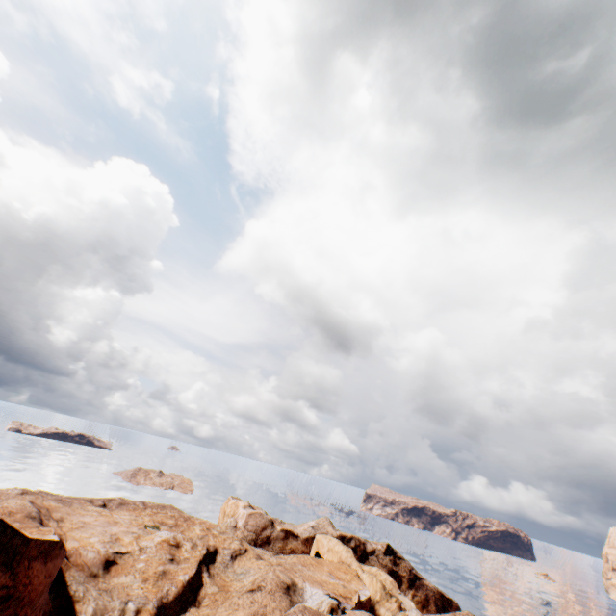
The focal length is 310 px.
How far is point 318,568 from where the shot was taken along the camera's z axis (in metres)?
44.2

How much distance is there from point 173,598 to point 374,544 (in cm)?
5636

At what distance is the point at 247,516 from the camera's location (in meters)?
58.8

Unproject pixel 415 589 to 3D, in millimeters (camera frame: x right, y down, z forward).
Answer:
(22344, 58614, 64125)

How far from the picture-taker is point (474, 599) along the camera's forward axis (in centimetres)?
7962

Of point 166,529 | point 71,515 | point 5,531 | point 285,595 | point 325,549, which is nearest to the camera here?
point 5,531

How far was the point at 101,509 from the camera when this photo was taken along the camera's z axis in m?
40.4

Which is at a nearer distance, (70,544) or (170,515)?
(70,544)

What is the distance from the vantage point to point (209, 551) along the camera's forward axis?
3541 centimetres

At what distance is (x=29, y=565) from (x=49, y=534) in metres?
5.45

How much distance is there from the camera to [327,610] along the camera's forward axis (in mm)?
26203

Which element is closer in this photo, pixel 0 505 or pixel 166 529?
pixel 0 505

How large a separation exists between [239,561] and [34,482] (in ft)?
249

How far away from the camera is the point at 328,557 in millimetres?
54062

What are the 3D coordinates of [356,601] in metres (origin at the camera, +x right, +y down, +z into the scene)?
(5.54, 33.39, 35.09)

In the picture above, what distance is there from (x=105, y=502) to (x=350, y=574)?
39711 mm

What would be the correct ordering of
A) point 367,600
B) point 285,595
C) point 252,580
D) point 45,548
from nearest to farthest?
point 45,548 → point 285,595 → point 252,580 → point 367,600

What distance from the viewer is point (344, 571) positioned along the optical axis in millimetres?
45750

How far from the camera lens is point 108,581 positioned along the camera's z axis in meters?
26.1

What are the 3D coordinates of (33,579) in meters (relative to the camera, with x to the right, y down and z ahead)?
(-12.36, 12.23, 13.85)

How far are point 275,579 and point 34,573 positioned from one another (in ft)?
72.3

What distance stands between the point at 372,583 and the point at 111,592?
40.3 m

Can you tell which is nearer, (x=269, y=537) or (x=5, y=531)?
(x=5, y=531)
